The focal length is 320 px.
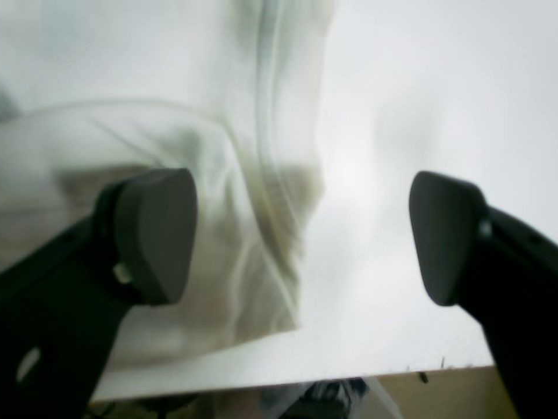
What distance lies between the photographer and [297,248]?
169mm

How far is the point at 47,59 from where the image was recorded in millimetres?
142

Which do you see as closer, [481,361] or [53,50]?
[53,50]

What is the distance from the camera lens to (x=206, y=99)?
15.4 centimetres

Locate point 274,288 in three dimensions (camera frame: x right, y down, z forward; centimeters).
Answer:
(-0.2, 4.2, 16.9)

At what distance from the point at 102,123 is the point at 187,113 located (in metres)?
0.037

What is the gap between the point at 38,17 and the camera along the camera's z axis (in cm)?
14.0

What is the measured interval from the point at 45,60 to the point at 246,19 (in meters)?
0.089

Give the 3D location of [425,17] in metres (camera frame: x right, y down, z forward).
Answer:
(0.082, -0.106, 0.171)

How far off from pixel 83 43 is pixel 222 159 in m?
0.076

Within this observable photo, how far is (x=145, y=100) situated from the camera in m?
0.151

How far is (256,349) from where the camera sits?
17.0 centimetres

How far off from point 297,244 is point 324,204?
25mm

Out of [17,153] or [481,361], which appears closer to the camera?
[17,153]

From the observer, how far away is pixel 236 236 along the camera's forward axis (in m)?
0.162

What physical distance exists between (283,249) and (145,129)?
8.8cm

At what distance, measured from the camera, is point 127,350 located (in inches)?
6.14

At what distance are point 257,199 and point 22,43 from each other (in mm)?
119

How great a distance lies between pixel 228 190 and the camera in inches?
6.30

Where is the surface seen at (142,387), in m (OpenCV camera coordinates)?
(-0.066, 0.087, 0.159)
